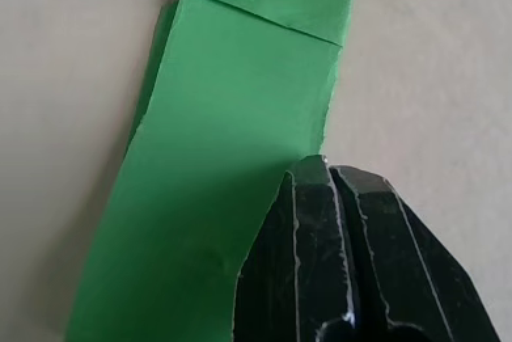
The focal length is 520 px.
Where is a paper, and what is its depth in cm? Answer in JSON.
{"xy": [241, 70], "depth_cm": 10.5}
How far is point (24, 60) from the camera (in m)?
0.093
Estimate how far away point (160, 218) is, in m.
0.089
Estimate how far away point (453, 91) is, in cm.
11.5
